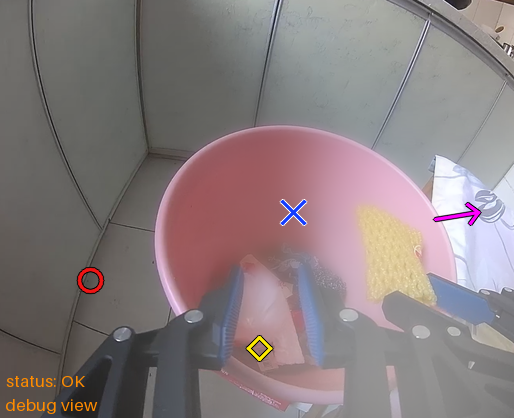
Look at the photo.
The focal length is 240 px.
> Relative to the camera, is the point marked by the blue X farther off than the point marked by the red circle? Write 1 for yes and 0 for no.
0
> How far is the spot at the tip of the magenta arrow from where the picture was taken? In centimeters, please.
Approximately 20.5 centimetres.
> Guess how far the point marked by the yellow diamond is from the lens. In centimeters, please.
Approximately 23.4 centimetres.
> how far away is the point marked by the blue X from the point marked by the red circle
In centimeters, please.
Approximately 58.4 centimetres.
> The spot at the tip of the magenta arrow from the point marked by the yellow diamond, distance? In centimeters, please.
Approximately 31.2 centimetres.
